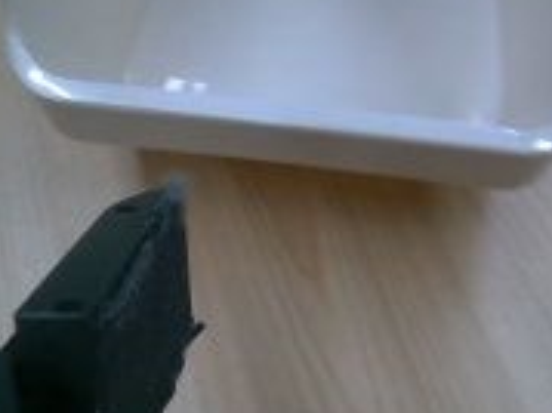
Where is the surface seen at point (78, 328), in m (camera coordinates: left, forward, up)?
(0.019, 0.068, -0.012)

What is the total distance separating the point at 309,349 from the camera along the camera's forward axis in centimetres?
18.3

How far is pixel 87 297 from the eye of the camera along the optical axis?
0.234 ft

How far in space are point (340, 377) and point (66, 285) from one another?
11.9cm

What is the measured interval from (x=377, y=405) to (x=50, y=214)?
110mm

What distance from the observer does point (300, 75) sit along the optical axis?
223 mm

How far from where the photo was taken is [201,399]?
17.7 cm

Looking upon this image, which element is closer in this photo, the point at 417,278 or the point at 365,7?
the point at 417,278

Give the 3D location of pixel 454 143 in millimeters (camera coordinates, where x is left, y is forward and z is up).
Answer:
(-42, 152, 15)

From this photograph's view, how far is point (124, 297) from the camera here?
0.075 metres

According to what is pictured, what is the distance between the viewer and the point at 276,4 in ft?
0.787

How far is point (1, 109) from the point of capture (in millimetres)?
225

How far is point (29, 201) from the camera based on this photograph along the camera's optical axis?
0.207 metres

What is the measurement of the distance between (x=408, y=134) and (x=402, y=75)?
7.6cm

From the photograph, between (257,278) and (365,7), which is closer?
(257,278)

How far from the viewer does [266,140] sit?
0.163 m

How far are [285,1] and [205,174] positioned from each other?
0.075 metres

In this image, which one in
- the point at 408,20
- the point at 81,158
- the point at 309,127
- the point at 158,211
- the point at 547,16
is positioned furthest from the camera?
the point at 408,20

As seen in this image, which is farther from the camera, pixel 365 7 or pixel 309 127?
pixel 365 7

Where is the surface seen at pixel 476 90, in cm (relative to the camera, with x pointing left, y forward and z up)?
(-6.8, 22.0, 3.9)

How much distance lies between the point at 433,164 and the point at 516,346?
0.062 metres

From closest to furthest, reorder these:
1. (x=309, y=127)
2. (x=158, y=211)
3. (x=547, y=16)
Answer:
(x=158, y=211)
(x=309, y=127)
(x=547, y=16)
